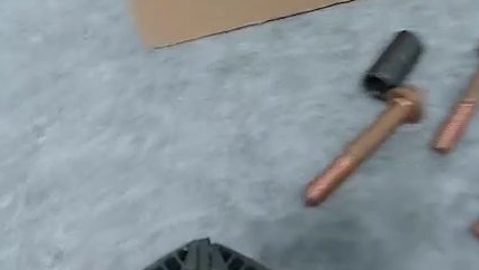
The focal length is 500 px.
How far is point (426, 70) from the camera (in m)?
0.26
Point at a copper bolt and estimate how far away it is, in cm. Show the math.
Location: (404, 104)
Endpoints: (305, 189), (419, 93)
Apparent size = sqrt((419 - 305)**2 + (189 - 93)**2) = 149 px
Physical size ~ 7.0 cm
Depth = focal length * physical size / apparent size = 500 * 7.0 / 149 = 23.5 cm
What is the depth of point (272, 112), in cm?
25.1
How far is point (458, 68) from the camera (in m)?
0.26
